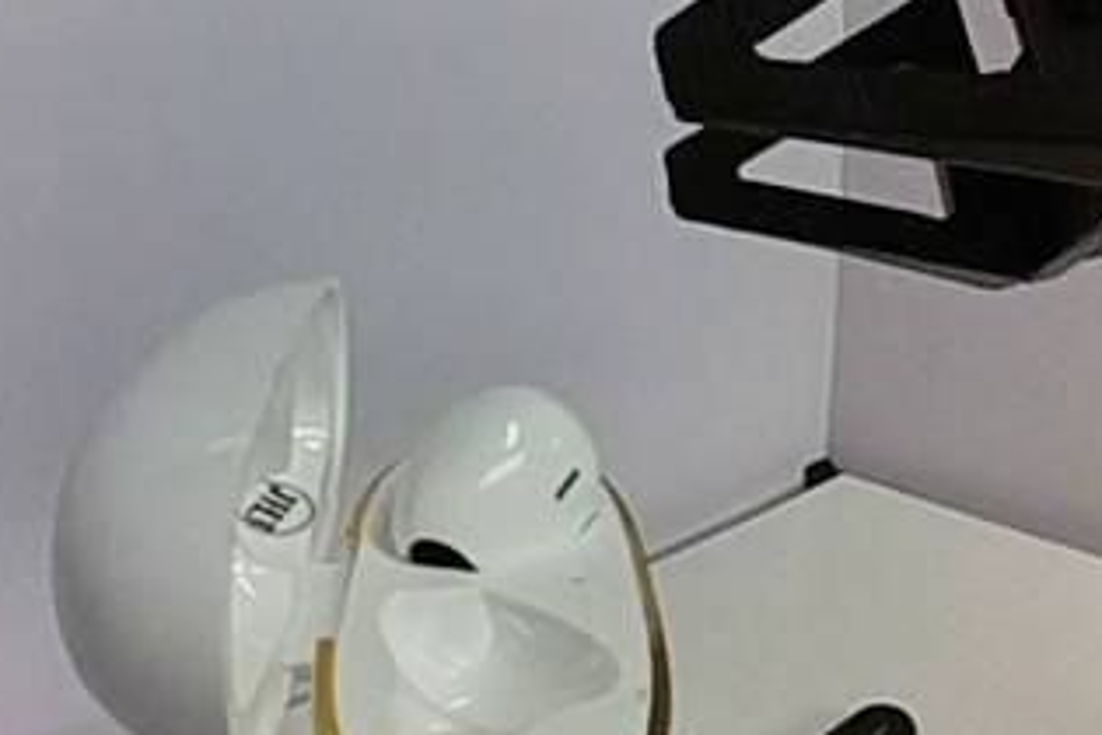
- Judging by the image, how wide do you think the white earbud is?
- 0.016 m
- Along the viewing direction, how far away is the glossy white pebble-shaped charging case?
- 0.072 m
